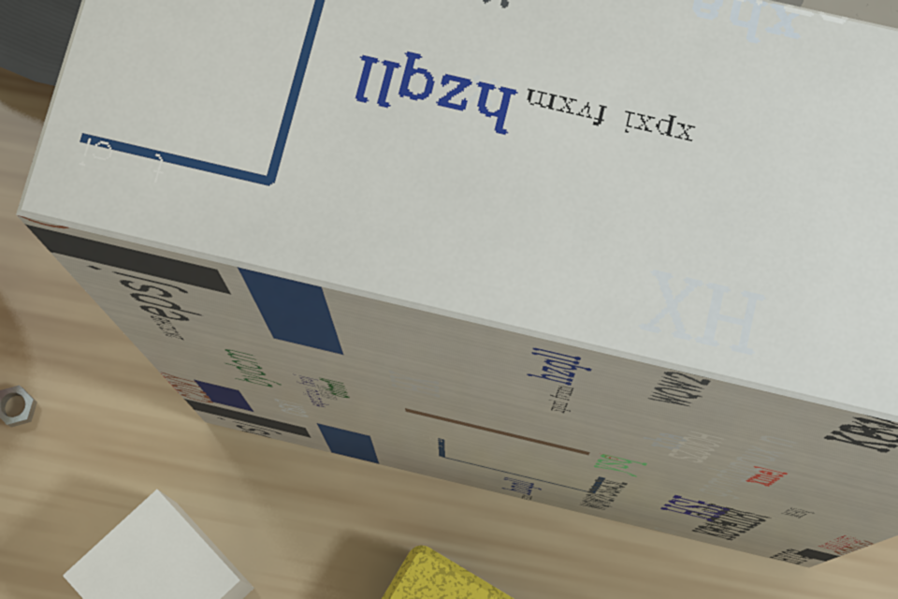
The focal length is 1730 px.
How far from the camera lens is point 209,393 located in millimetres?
410

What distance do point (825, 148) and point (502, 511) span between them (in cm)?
21.6

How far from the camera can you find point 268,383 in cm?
37.2

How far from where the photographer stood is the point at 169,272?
0.923 ft

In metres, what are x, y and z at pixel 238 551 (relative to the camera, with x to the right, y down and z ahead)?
(-0.056, 0.067, 0.461)

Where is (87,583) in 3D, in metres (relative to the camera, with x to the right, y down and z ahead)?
(-0.089, 0.070, 0.428)

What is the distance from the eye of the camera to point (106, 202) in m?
0.27

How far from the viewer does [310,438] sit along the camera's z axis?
44.7 cm

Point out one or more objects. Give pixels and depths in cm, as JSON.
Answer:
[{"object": "nut", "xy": [27, 411], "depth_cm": 46.4}]

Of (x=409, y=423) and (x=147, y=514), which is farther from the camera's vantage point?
(x=147, y=514)

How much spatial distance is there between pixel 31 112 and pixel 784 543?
0.24 metres

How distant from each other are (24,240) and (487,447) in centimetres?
16.5

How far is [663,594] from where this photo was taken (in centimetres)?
45.8

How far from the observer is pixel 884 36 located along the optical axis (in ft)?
0.89

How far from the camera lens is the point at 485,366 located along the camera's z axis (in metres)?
0.29

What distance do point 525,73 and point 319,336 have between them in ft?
0.21

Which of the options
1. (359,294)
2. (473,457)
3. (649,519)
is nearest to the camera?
(359,294)

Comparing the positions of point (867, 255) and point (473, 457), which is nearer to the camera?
point (867, 255)
